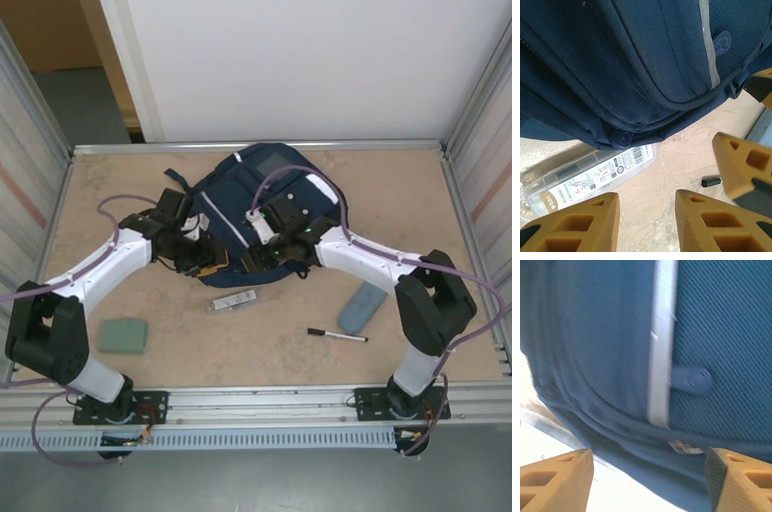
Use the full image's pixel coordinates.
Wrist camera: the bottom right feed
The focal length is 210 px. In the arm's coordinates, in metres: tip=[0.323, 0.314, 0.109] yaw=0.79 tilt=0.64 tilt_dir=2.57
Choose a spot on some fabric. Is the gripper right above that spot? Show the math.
Fabric: pixel (736, 320)
Spot straight below the gripper: (658, 449)
Offset right in the picture: about 0.041 m
Offset up in the picture: about 0.065 m
Picture right, in the arm's axes = (cos(yaw), sin(yaw)) = (cos(0.79), sin(0.79)) = (0.704, 0.710)
Picture up, in the arm's axes = (-sin(yaw), cos(yaw)) = (-0.710, 0.704)
Move = offset right * picture right + offset up * picture up = 0.041 * (0.704, 0.710) + 0.065 * (-0.710, 0.704) = (-0.017, 0.075) m
Goal = tip + move = (0.323, 0.314) + (-0.017, 0.075) = (0.306, 0.389) m
Distance to move = sqrt((-0.017)^2 + 0.075^2) = 0.077 m
Lined up (within 0.02 m)? 0.077 >= 0.02, so no
